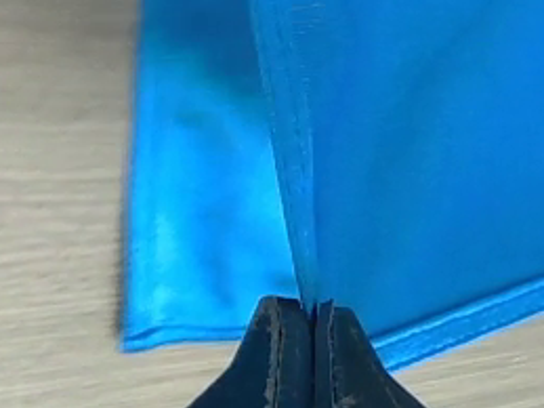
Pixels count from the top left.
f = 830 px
The photo places the spot at pixel <32, 74> at a depth of 18.1cm.
The photo places the spot at pixel <383, 89> at a depth of 22.6cm.
The photo places the spot at pixel <154, 343> at a depth of 23.7cm.
The photo places the spot at pixel <85, 93> at a depth of 18.9cm.
The photo places the spot at pixel <76, 291> at a depth of 21.8cm.
The photo places the spot at pixel <452, 402> at a depth of 32.1cm.
In camera coordinates, the spot at pixel <450, 379> has a depth of 31.1cm.
